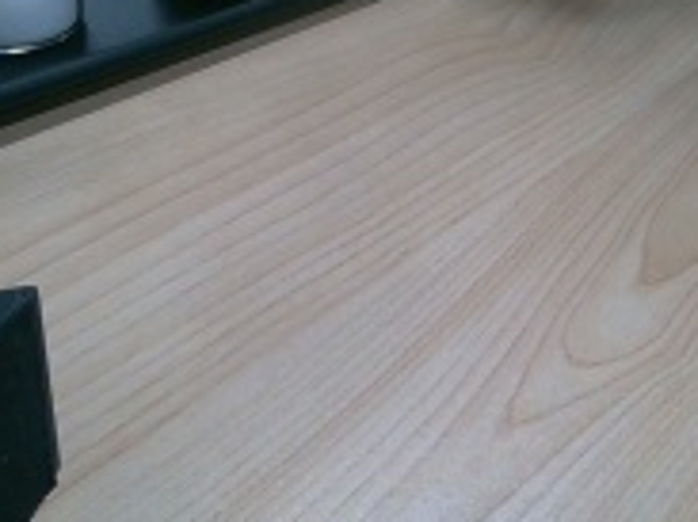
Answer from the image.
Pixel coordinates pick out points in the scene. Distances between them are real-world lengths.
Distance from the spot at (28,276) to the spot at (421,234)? Around 4.7in
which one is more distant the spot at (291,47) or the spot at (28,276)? The spot at (291,47)
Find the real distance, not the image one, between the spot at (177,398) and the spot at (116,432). Around 0.7in
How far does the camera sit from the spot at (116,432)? Around 7.6in
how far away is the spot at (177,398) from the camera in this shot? Around 8.0in
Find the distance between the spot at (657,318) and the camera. Around 9.6in
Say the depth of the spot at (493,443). Around 7.9in
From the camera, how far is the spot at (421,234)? Around 10.5in
